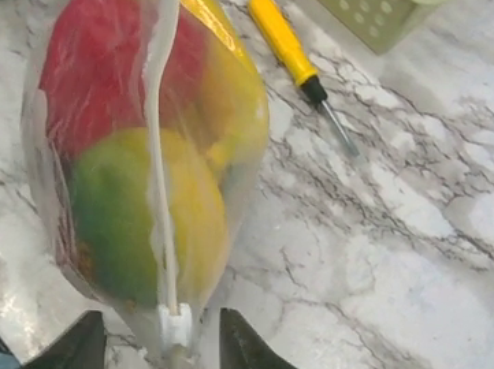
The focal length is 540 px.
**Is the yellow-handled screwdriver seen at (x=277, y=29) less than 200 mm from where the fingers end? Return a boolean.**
false

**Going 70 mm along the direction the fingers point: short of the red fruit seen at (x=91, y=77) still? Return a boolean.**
true

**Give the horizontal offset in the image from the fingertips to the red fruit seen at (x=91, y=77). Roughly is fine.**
31 mm to the left

